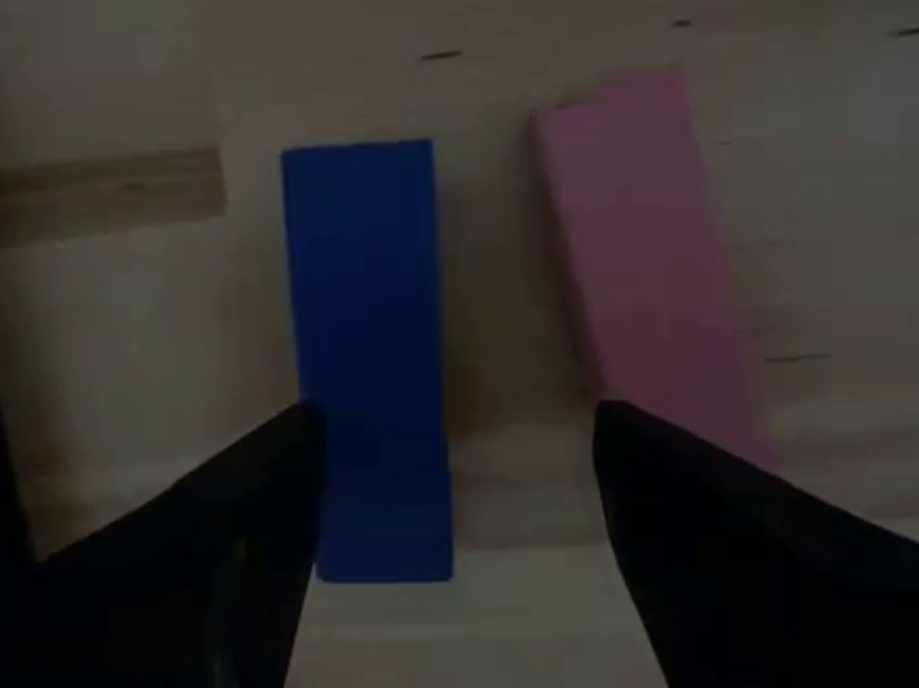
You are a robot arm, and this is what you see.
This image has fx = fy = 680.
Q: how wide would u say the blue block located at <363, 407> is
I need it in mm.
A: 24 millimetres
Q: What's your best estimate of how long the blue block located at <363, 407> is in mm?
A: 76 millimetres
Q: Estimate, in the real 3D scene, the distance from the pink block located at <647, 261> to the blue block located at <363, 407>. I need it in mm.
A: 53 millimetres
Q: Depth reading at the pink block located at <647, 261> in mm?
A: 112 millimetres
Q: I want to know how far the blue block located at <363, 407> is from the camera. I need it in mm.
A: 115 millimetres
